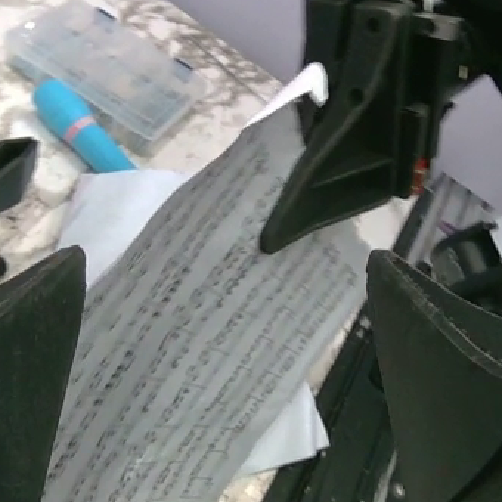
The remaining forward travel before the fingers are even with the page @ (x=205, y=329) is 1.9 in.
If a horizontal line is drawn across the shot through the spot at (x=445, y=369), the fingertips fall above it.
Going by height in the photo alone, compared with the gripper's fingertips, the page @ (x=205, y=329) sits lower.
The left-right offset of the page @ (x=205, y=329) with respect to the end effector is 0.6 in to the left.
